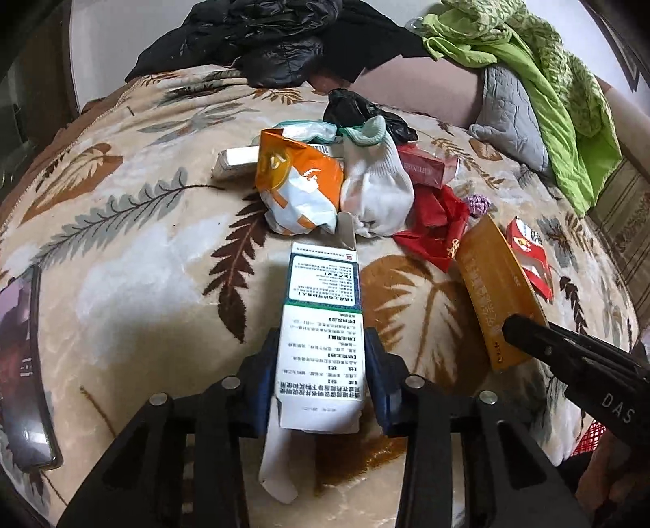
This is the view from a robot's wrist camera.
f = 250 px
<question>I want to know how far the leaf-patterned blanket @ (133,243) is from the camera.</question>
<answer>14.4cm.</answer>
